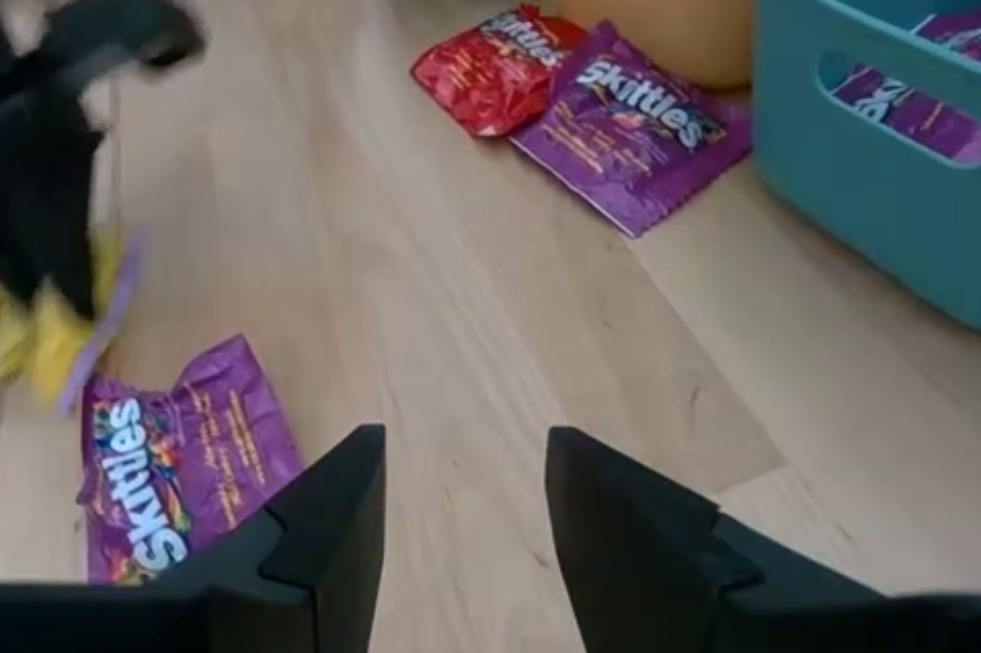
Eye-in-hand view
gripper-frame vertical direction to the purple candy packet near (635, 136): up
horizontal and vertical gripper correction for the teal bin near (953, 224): right: 4.9 in / up: 0.9 in
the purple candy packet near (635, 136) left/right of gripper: right
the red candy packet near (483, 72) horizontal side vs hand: right
